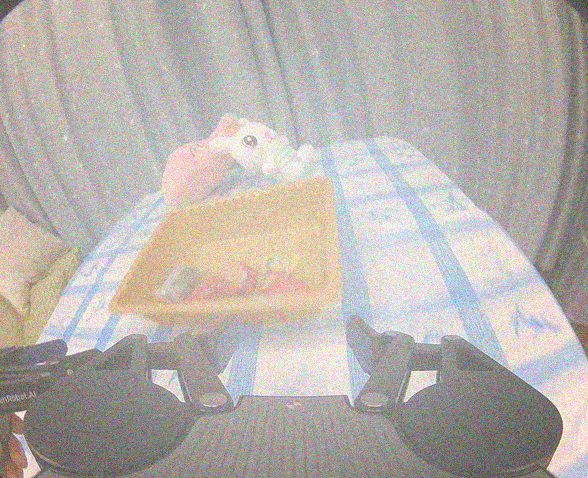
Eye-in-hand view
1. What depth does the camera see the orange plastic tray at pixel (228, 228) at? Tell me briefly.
The orange plastic tray at pixel (228, 228) sits about 0.411 metres away.
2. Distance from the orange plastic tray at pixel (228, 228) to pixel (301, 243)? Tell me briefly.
About 0.119 metres apart.
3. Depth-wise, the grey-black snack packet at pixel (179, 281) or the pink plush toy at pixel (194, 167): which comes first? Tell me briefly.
The grey-black snack packet sits closer.
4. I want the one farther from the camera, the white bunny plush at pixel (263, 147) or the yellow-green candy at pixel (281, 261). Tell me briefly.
The more distant is the white bunny plush.
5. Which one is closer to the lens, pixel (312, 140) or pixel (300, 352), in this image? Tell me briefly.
Pixel (300, 352) is nearer the lens.
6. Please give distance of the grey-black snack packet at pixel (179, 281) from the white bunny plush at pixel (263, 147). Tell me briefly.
Somewhere around 0.289 metres.
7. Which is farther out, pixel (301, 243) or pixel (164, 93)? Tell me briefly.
Pixel (164, 93) is deeper.
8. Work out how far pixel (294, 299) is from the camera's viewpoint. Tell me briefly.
Depth: 0.221 metres.
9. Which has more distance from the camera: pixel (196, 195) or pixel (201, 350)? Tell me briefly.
Farther: pixel (196, 195)
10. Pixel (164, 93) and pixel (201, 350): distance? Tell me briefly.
It's about 0.813 metres.
